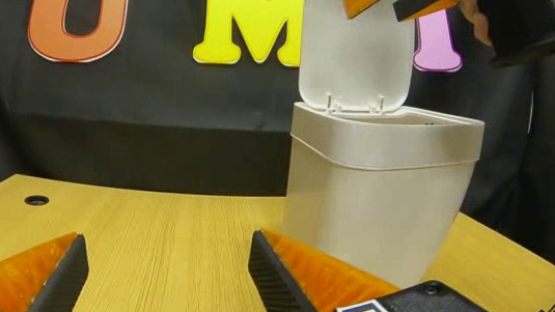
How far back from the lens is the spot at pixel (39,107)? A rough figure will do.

roughly 23 inches

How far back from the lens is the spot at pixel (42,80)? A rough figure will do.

roughly 23 inches

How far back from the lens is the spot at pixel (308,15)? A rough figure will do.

roughly 16 inches

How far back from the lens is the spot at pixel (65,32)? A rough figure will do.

roughly 23 inches

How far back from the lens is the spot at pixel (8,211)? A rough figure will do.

roughly 17 inches

